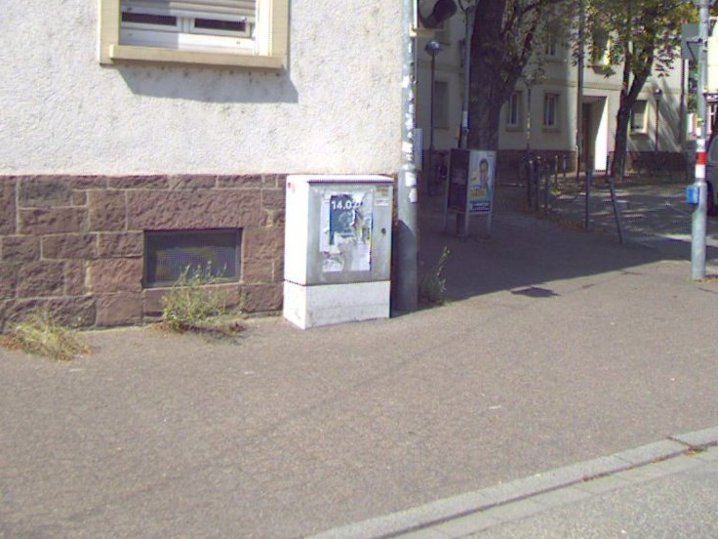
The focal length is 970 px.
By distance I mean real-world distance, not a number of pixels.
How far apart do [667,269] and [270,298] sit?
20.9 ft

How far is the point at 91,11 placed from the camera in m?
6.45

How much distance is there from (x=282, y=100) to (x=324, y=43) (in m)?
0.58

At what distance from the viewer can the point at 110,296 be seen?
22.1ft

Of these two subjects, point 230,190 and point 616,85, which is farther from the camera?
point 616,85

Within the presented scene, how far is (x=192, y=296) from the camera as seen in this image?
6823 millimetres

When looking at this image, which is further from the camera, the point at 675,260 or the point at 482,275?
the point at 675,260

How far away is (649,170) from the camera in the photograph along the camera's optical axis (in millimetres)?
39064

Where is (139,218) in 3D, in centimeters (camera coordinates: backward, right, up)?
(-679, -157, 34)

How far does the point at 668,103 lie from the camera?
48.1 m

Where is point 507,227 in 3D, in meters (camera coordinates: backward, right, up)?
(-15.49, 2.32, 0.66)

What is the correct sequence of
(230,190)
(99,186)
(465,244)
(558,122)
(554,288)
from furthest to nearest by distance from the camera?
(558,122)
(465,244)
(554,288)
(230,190)
(99,186)

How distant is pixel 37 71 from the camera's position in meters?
6.30

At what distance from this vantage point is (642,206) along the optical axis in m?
22.8

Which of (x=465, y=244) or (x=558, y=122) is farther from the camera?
(x=558, y=122)

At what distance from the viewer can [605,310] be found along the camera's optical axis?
28.4 feet

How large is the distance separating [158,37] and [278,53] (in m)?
0.93

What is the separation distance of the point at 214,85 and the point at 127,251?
135cm

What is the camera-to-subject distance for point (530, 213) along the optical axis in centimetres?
1891

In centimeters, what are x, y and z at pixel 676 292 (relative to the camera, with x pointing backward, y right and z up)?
(-1039, 325, -20)

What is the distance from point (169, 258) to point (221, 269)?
1.46 ft

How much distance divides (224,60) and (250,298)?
1737 mm

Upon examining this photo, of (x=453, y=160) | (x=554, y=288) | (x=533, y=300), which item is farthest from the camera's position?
(x=453, y=160)
